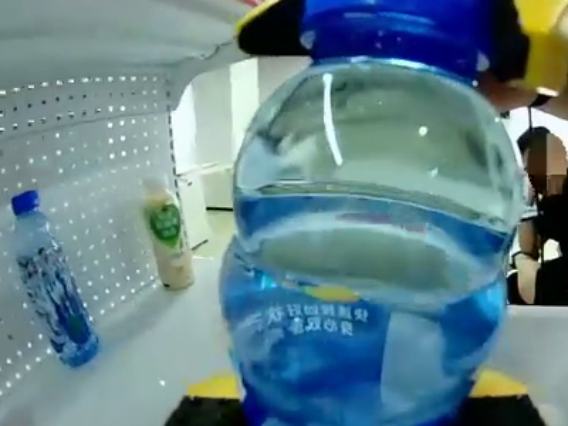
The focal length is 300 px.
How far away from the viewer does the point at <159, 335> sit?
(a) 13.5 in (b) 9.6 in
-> a
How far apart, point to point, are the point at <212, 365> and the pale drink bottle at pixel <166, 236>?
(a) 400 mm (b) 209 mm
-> b
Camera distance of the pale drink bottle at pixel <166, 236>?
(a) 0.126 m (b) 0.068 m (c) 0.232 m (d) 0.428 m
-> d
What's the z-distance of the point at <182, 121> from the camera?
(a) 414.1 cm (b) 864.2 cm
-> a
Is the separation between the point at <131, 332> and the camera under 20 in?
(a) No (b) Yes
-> b
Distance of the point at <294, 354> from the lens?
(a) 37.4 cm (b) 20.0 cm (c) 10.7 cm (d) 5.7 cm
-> d
